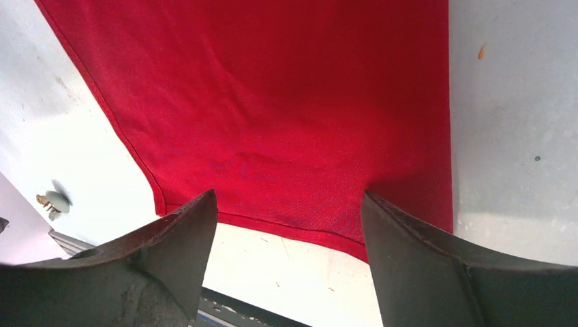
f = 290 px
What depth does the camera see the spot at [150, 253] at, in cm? 7.9 centimetres
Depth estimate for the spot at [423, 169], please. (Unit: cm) 12.5 centimetres
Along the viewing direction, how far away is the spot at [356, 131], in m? 0.130 metres
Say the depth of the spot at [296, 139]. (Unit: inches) 5.9 inches
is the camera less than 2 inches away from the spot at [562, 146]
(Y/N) N
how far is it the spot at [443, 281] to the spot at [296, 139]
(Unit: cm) 9.6 centimetres
